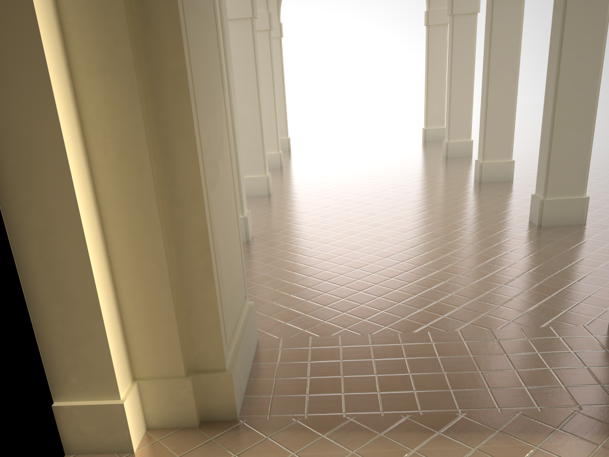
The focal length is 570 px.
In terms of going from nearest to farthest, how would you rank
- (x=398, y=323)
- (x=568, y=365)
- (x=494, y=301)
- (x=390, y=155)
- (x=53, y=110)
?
(x=53, y=110) → (x=568, y=365) → (x=398, y=323) → (x=494, y=301) → (x=390, y=155)

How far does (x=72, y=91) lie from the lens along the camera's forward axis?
12.2ft

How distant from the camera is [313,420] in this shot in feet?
14.1

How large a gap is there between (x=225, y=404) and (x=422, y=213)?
22.9 feet

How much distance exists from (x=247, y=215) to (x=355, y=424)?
5621 millimetres

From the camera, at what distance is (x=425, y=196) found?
11.9 m

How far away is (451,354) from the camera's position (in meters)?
5.22

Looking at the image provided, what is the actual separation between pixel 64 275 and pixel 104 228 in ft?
1.40

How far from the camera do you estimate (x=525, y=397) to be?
4444 mm

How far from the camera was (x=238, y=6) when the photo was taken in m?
12.2

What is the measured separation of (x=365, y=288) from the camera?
7047 mm

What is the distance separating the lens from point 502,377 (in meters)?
4.77

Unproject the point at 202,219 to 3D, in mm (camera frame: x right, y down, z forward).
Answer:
(-712, -57, 4011)

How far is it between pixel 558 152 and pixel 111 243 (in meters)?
7.27

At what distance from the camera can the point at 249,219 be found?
9.51 meters

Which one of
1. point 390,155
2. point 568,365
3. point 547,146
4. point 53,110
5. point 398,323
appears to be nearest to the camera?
point 53,110

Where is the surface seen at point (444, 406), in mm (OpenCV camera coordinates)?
(1112, 1397, 4380)

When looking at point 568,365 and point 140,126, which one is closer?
point 140,126

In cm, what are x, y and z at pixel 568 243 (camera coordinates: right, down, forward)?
(377, 22, 828)

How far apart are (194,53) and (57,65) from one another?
0.90 metres

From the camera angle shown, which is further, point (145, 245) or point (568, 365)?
point (568, 365)

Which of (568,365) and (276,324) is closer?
(568,365)

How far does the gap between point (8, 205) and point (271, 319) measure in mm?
3254
